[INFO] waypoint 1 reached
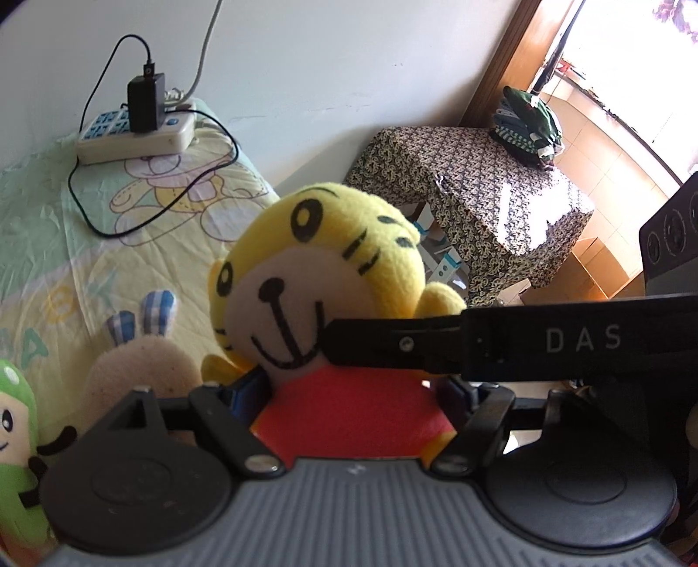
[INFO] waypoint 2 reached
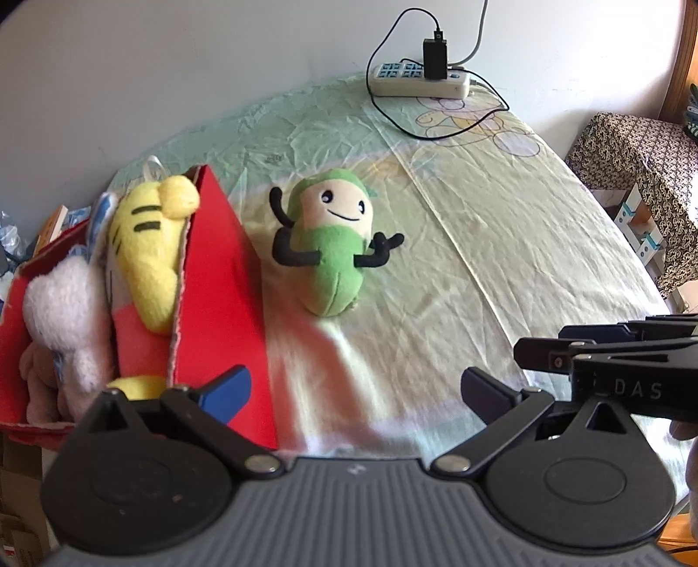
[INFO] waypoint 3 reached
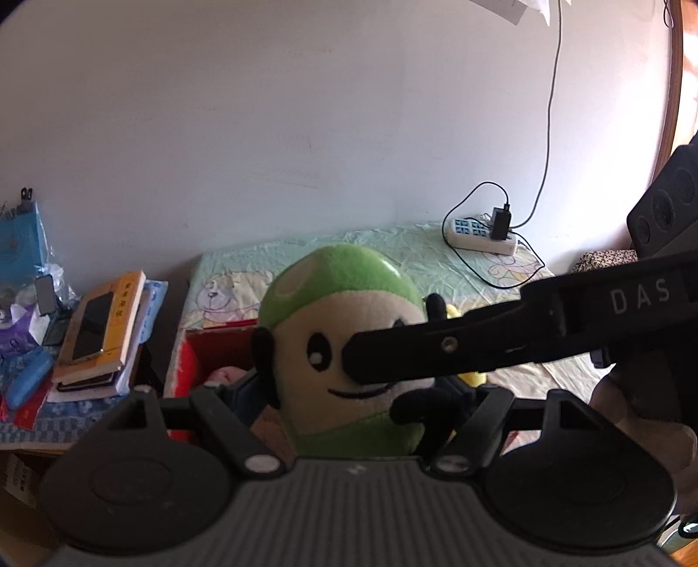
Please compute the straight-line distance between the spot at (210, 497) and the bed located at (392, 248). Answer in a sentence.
The Euclidean distance from the spot at (210, 497) to the bed located at (392, 248) measures 68.5 cm.
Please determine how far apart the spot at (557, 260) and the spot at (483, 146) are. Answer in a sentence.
Measured in 3D, the distance from the spot at (557, 260) to the spot at (483, 146) is 58.2 cm.
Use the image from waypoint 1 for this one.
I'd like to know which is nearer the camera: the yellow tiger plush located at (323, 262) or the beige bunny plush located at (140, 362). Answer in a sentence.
Comparing how far the yellow tiger plush located at (323, 262) and the beige bunny plush located at (140, 362) are from the camera, the nearer is the yellow tiger plush.
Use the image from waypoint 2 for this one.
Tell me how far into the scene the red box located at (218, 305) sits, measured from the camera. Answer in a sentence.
Looking through the camera, the red box located at (218, 305) is about 19.6 cm away.
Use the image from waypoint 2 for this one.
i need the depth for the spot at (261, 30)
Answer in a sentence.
The spot at (261, 30) is at a depth of 42.6 cm.
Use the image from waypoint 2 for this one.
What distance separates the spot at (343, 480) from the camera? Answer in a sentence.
The distance from the camera to the spot at (343, 480) is 5.5 cm.
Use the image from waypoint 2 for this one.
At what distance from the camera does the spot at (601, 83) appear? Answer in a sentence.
The camera's distance to the spot at (601, 83) comes out to 58.9 cm.
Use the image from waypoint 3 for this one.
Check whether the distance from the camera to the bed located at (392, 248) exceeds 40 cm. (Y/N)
Y.
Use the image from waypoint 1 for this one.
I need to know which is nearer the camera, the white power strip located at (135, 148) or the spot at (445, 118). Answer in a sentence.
Comparing the white power strip located at (135, 148) with the spot at (445, 118), the nearer to the camera is the white power strip located at (135, 148).
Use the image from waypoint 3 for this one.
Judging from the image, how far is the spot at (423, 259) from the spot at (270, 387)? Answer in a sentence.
The real-world distance between the spot at (423, 259) and the spot at (270, 387) is approximately 59.9 cm.
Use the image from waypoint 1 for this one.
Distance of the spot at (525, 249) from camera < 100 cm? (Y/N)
Y.
